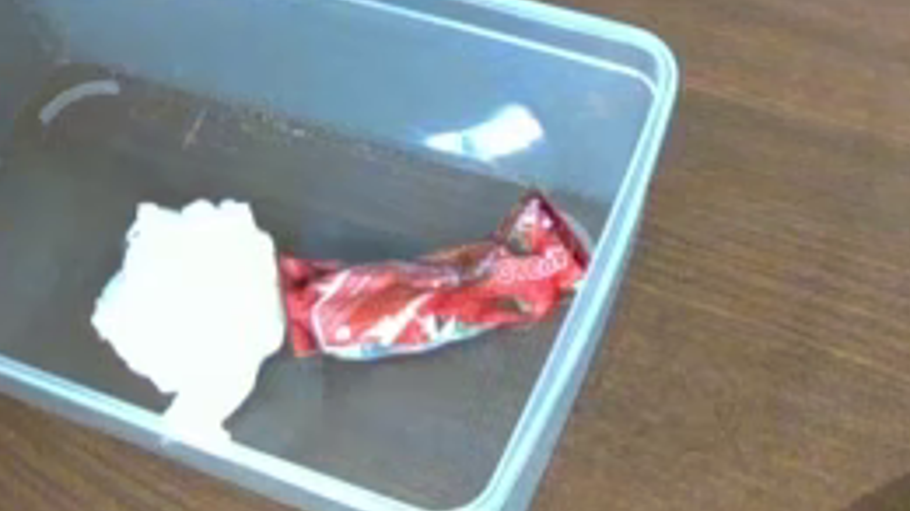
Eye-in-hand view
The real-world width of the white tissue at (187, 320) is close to 7.5 centimeters.
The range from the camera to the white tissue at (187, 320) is 44.4 centimeters.
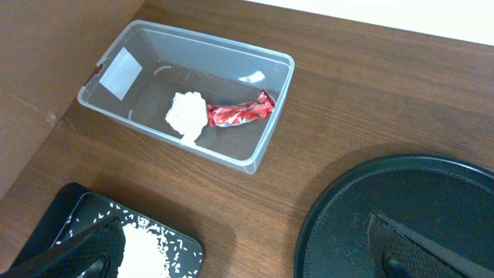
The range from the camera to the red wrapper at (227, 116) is 43.4 centimeters.
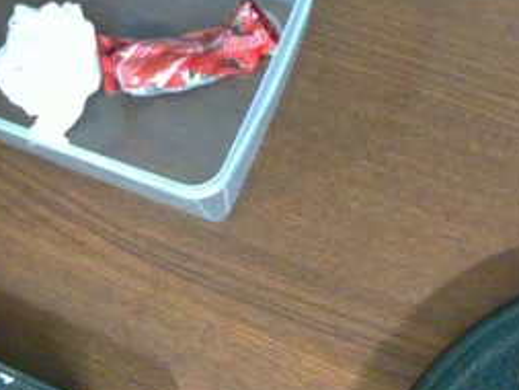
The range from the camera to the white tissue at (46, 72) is 44.3 centimeters.
